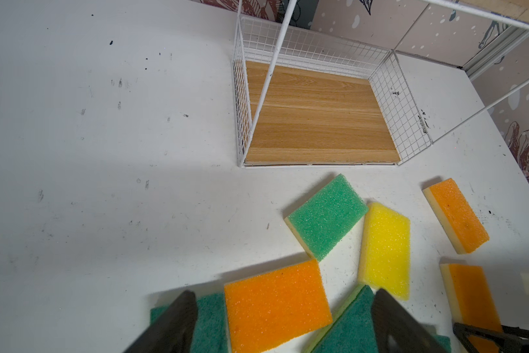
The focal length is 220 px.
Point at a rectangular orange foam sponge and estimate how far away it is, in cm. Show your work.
Location: (276, 303)
Edge pixels: (228, 324), (326, 296)
Size in pixels = √((326 − 228)² + (324 − 296)²) = 102 px
True size ≈ 11.4 cm
Depth = focal length × true size ÷ size in pixels = 220 × 11.4 ÷ 102 = 24.6 cm
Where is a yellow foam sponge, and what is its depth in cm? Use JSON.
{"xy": [385, 250], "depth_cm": 31.6}
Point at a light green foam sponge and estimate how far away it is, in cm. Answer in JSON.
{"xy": [326, 216], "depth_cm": 30.9}
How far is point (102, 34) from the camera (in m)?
0.339
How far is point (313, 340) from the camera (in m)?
0.257
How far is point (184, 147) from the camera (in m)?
0.307
